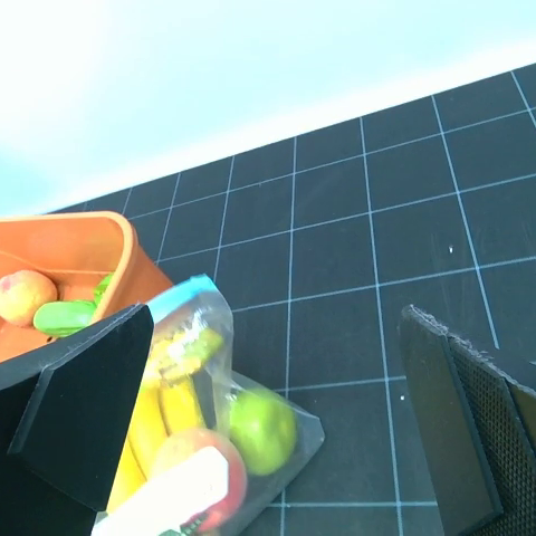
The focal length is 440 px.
Q1. How big is the sideways gap from the hand to the green fruit near (260, 430), and which way, in metres?
A1. left 0.014 m

Q2. how far forward must the claw go to be level with the bag near (201, 436)
(Unit: metres)
A2. 0.026 m

Q3. Which way is the white label near (162, 503) from the fingertips, left or right, and how far, in metres?
A3. left 0.080 m

Q4. Tool tip moves 0.1 m along its heading. Still short of the green fruit near (260, 430) afterwards? Reply YES or NO.
A4. NO

Q5. Operator check: the bag near (201, 436) left or right of TCP?
A5. left

